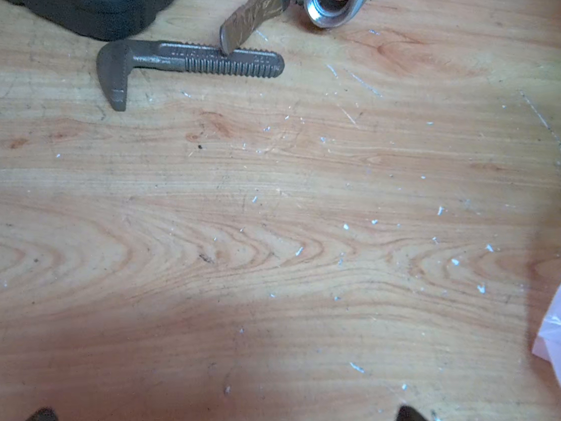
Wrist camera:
does pixel x=304, y=414 sit further than 300mm away from the lens Answer: no
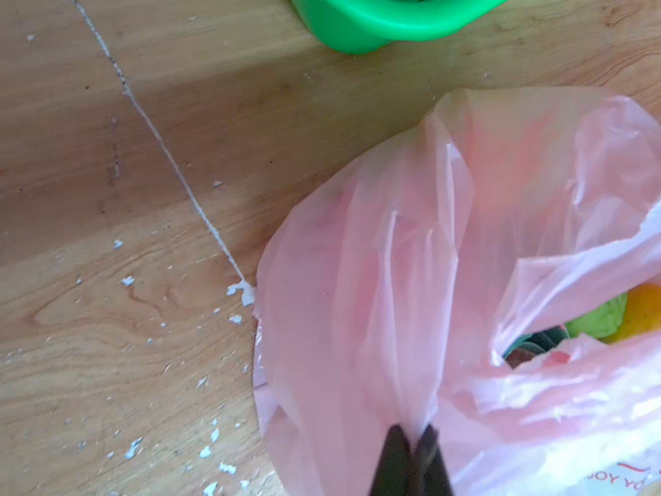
does pixel x=295, y=473 sit further than 600mm away from the lens Answer: no
